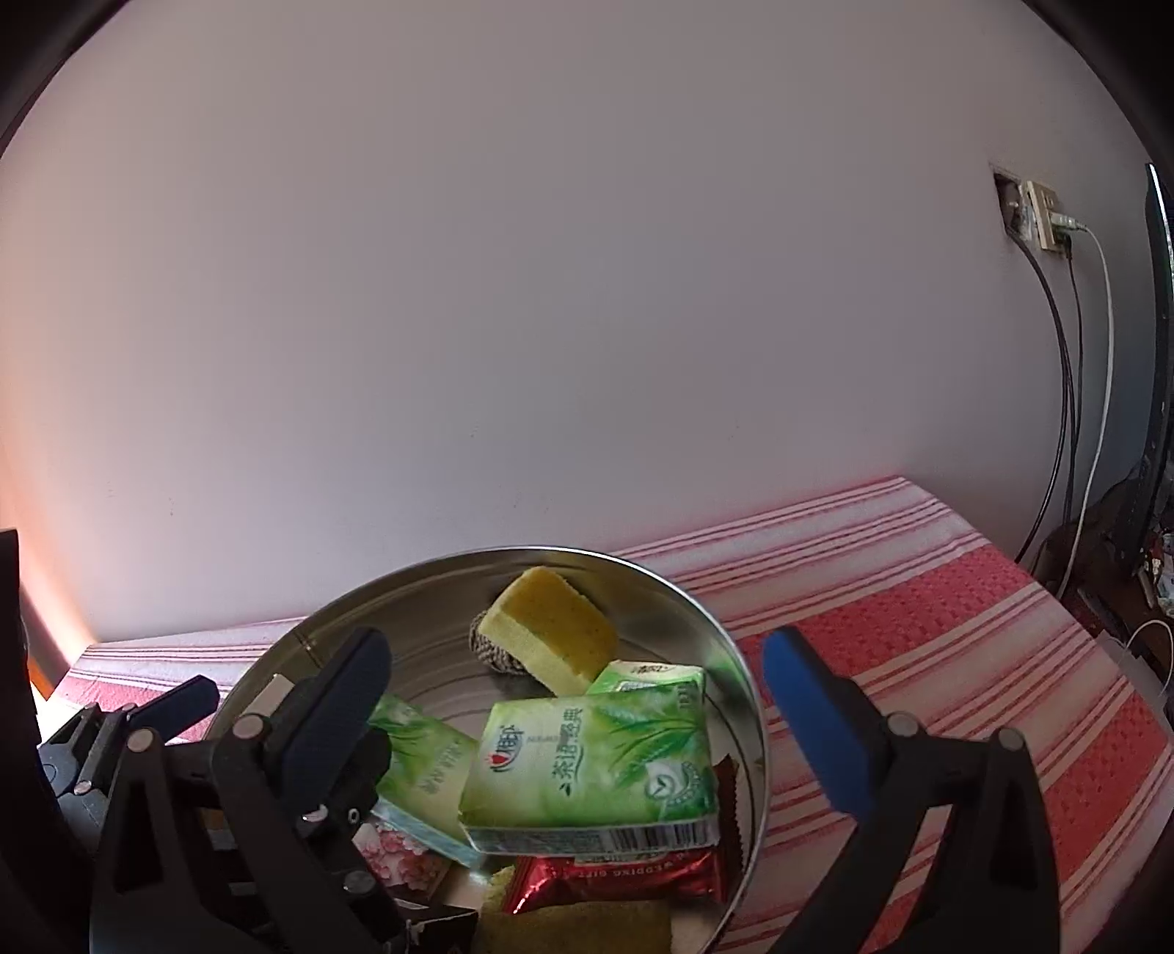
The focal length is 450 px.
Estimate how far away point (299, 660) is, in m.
0.217
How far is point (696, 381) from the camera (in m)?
0.292
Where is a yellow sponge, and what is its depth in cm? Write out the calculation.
Position in the image: (540, 621)
Edges: (504, 591), (600, 671)
Size in pixels = √((600 − 504)² + (671 − 591)²) = 125 px
Physical size ≈ 6.0 cm
Depth = focal length × physical size ÷ size in pixels = 450 × 6.0 ÷ 125 = 21.6 cm
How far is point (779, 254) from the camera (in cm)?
25.2
